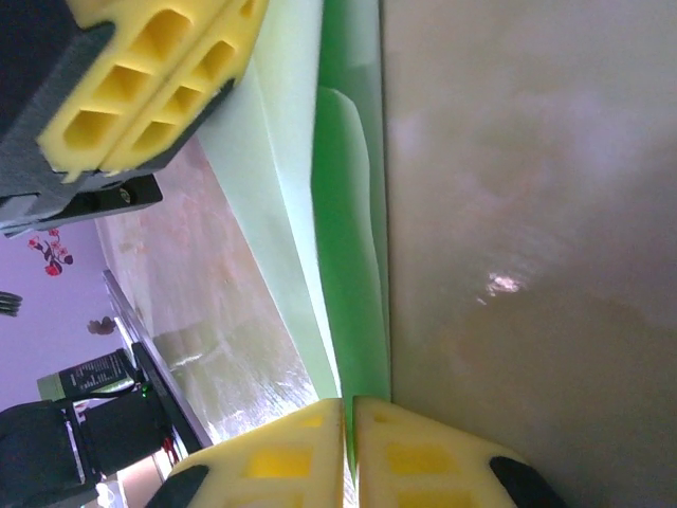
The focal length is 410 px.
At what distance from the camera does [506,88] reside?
0.051m

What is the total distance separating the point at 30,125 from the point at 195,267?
5.11 inches

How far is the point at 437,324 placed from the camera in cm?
7.2

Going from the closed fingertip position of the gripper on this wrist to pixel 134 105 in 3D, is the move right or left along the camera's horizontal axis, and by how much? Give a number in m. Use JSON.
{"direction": "left", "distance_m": 0.041}

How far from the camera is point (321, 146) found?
83mm

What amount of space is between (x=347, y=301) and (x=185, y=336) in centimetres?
19.0

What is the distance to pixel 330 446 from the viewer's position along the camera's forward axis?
6.9 cm

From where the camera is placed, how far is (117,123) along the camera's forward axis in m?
0.080

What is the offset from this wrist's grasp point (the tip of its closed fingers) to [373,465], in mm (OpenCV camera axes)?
(3, -4, -30)

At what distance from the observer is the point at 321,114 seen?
80mm

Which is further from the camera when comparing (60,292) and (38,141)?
(60,292)

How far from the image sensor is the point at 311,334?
0.370 feet

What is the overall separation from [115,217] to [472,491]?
0.384 m

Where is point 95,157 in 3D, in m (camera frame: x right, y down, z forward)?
(-0.050, -0.020, 0.083)

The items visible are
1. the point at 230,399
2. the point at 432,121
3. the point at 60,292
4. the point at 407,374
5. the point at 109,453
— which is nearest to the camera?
the point at 432,121

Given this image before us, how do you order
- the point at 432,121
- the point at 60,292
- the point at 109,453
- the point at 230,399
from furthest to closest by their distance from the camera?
1. the point at 60,292
2. the point at 109,453
3. the point at 230,399
4. the point at 432,121

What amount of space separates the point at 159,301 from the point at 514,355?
0.280 metres

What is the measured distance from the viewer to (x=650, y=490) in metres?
0.050

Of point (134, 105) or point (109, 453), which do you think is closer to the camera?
point (134, 105)

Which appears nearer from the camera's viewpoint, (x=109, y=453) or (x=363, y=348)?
(x=363, y=348)

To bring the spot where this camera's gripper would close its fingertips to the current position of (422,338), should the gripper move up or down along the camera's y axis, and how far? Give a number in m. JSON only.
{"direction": "up", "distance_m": 0.021}

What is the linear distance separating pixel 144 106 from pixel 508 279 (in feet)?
0.248

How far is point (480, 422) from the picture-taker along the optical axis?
0.230 feet

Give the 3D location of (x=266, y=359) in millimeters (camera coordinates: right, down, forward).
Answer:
(-27, 37, 147)

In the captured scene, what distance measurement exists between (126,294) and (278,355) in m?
0.382

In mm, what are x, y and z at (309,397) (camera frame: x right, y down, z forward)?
(-10, 43, 125)

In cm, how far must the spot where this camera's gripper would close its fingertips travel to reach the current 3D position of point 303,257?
3.9
